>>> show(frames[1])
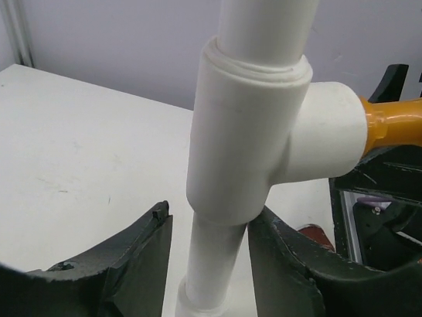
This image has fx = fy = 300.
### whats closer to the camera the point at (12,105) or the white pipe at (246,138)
the white pipe at (246,138)

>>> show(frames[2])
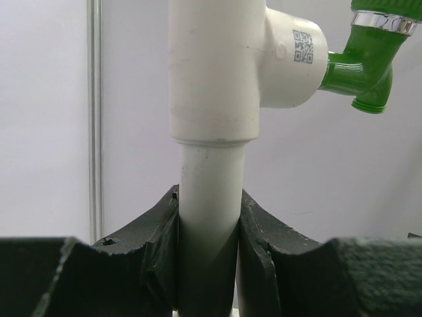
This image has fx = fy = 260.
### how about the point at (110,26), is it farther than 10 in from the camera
yes

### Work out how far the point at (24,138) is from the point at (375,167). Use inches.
31.5 in

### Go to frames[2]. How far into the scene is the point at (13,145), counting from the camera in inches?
21.6 in

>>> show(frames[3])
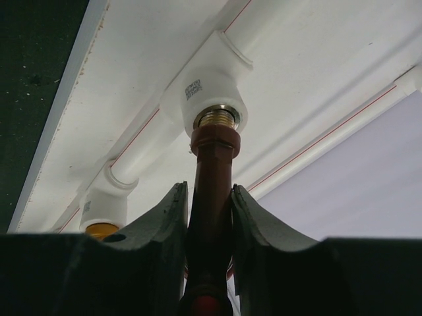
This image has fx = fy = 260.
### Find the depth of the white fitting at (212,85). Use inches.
5.6 in

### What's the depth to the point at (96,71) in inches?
5.9 in

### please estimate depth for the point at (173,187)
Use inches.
5.3 in

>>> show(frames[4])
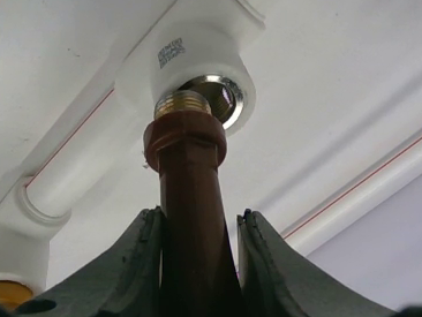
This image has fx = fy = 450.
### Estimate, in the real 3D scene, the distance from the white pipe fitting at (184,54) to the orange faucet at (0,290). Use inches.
5.7 in

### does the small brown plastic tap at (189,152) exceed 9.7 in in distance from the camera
no

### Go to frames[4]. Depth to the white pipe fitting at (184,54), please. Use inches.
6.2 in

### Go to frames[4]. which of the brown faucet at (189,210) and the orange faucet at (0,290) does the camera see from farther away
the orange faucet

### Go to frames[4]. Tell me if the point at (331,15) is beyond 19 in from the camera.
no

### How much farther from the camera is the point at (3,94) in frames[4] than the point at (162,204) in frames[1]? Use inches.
1.9 in

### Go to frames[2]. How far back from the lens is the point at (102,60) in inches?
26.7 in

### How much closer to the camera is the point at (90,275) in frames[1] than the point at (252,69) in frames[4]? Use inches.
8.1 in

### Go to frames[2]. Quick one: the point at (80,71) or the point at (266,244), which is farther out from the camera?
the point at (80,71)

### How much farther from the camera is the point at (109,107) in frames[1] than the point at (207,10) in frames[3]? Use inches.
18.9 in

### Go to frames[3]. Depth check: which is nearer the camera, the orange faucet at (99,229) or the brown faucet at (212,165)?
the brown faucet

